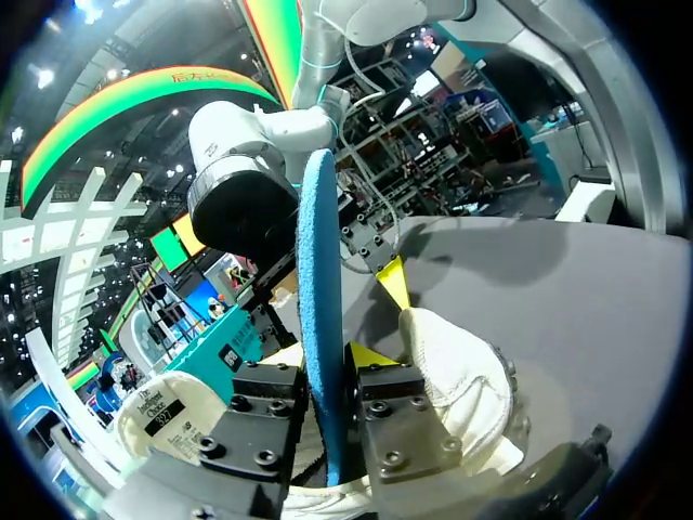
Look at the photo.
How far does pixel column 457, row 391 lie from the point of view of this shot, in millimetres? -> approximately 74mm
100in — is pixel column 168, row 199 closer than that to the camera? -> nope
